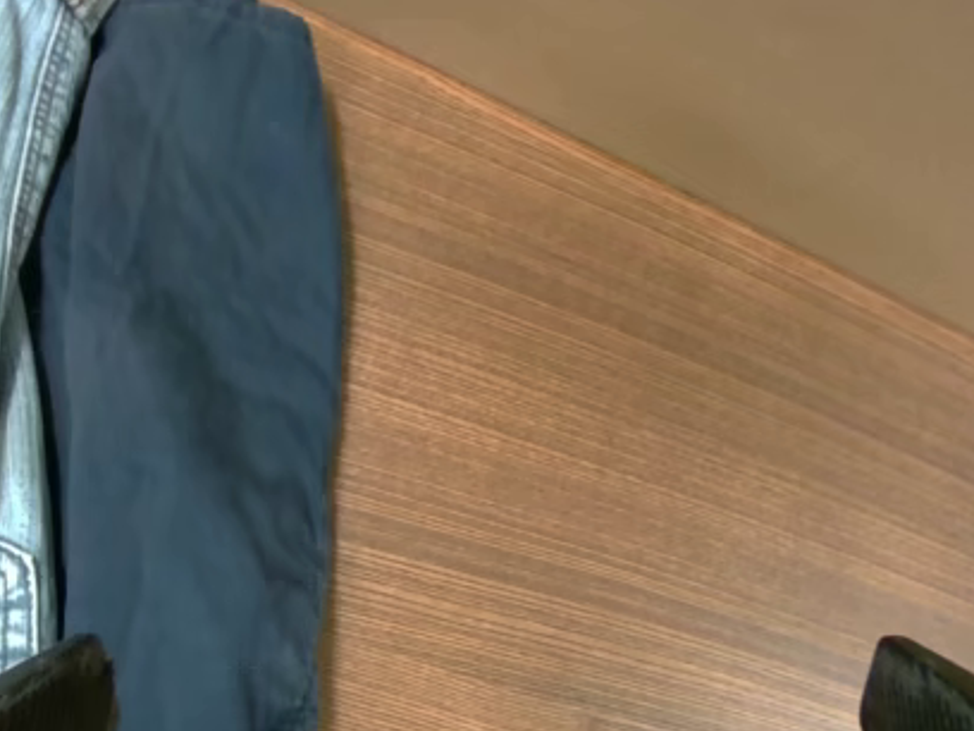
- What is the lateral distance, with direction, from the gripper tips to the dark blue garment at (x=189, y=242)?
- Approximately 11.9 cm left.
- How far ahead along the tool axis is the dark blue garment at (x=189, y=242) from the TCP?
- Estimated 22.7 cm.
